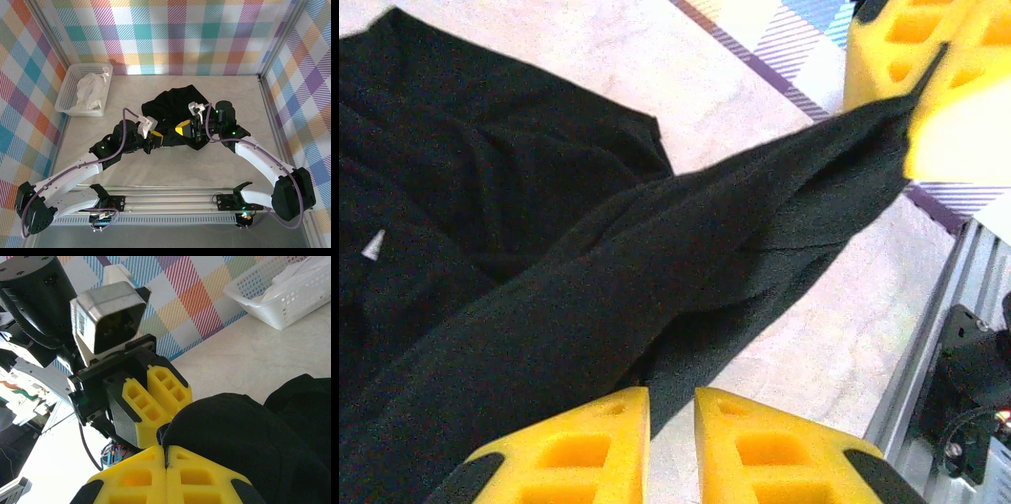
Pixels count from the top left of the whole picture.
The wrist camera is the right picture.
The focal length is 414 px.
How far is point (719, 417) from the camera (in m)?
0.07
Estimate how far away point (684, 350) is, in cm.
10.7
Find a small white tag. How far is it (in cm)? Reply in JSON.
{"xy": [374, 244], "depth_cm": 26.0}
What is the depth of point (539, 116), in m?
0.41
